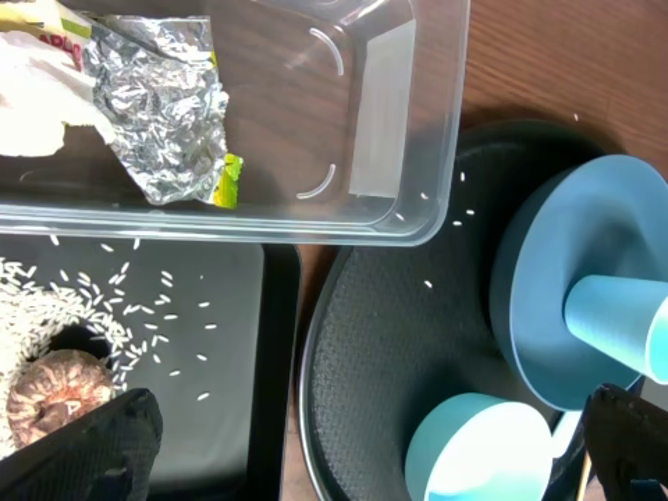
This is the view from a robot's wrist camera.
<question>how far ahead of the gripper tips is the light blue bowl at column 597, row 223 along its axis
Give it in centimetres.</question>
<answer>29.5 cm</answer>
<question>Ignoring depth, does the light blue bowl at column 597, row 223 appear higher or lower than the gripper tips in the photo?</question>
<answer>higher</answer>
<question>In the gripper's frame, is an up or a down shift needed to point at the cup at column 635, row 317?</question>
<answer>down</answer>
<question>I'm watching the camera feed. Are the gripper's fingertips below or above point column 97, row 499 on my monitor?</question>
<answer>above</answer>
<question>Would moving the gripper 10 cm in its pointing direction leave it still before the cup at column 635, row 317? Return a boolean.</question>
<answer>true</answer>
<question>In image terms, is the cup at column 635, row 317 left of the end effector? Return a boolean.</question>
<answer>false</answer>
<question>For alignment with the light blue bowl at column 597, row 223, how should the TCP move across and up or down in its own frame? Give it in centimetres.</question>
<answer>19.7 cm right, 8.0 cm down</answer>
